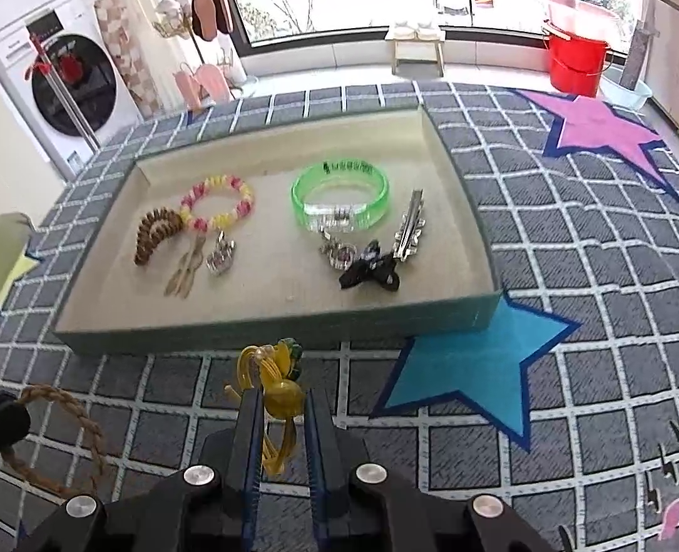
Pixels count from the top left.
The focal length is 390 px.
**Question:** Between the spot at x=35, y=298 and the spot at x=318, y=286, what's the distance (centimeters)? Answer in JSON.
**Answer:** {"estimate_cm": 28.6}

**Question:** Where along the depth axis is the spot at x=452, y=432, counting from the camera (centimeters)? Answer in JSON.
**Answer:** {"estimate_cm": 18.2}

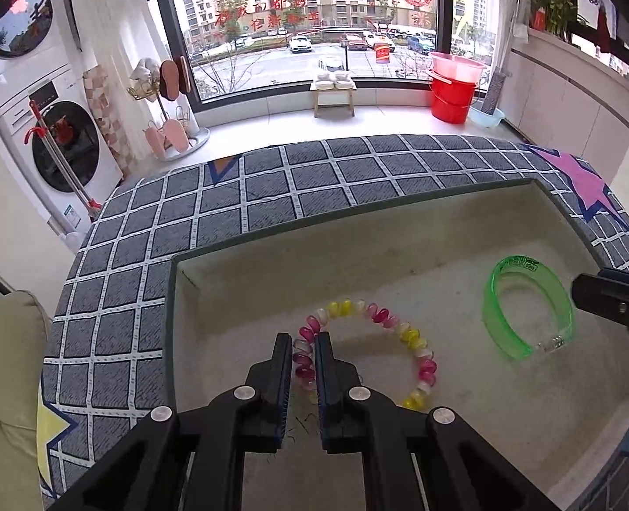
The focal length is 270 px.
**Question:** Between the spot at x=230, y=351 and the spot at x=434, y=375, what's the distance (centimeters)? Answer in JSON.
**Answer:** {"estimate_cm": 11.1}

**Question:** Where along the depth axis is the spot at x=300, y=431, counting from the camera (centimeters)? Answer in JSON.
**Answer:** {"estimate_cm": 11.0}

